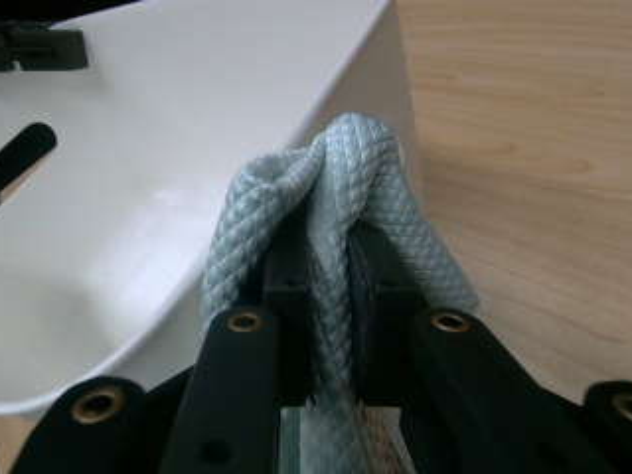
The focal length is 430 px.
[request] In this image, is the spot at x=307, y=382 over 20 cm away from the camera?
[reply] No.
[request] Is the separation between the spot at x=93, y=194 and the camera under 70 cm?
[reply] Yes.
[request] What depth would a depth sensor at the camera report for the cloth near x=356, y=166? Measure in cm. Reply in plain English.
[reply] The cloth near x=356, y=166 sits 9.8 cm from the camera.
